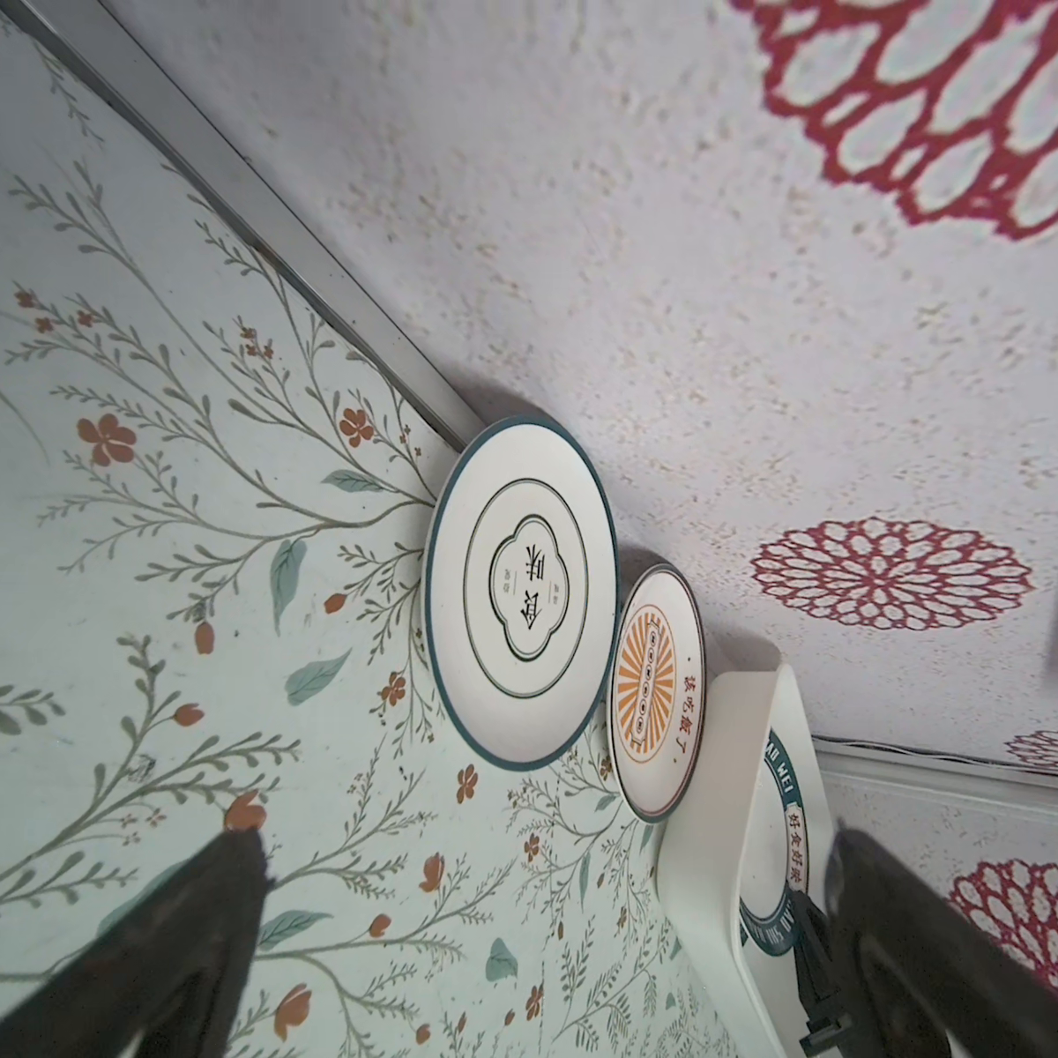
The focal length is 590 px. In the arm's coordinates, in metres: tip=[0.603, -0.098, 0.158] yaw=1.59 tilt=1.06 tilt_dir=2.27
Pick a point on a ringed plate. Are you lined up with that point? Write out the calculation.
Ringed plate: pixel (525, 606)
Spot straight below the gripper: (131, 738)
Offset right in the picture ≈ 0.192 m
Offset up in the picture ≈ 0.035 m
Picture right, in the arm's axes = (cos(yaw), sin(yaw)) = (cos(1.59), sin(1.59)) = (-0.019, 1.000)
Picture up, in the arm's axes = (-sin(yaw), cos(yaw)) = (-1.000, -0.019)
Move = offset right × picture right + offset up × picture up = 0.192 × (-0.019, 1.000) + 0.035 × (-1.000, -0.019) = (-0.039, 0.191) m
Target = tip + move = (0.603, -0.098) + (-0.039, 0.191) = (0.564, 0.093) m
Distance to move = √((-0.039)² + 0.191²) = 0.195 m
Lined up (within 0.02 m)? 0.195 ≥ 0.02, so no
